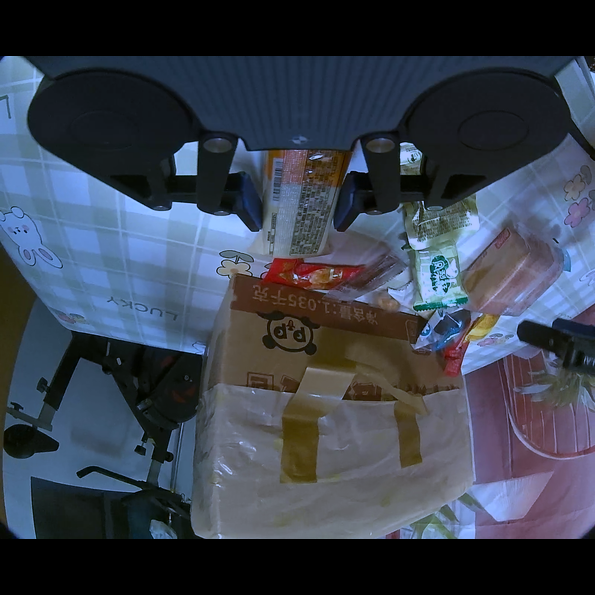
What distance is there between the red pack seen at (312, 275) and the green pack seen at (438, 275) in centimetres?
10.0 cm
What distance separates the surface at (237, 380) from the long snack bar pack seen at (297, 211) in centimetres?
12.3 cm
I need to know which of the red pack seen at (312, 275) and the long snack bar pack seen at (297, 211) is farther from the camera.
the red pack
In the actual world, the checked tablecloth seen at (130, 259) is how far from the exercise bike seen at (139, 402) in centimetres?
104.6 cm
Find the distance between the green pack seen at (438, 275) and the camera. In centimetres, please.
19.7 cm
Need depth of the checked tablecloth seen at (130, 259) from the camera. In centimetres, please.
21.1 cm
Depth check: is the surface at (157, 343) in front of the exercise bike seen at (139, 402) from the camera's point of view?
yep
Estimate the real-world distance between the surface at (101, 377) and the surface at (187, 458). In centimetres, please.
67.8 cm
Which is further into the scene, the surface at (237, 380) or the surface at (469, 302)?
the surface at (469, 302)
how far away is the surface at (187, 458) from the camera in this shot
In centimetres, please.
129.9 cm
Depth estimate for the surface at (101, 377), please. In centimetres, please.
104.2 cm
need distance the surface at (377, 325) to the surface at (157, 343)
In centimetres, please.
32.5 cm
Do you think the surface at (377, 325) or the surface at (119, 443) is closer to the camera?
the surface at (377, 325)
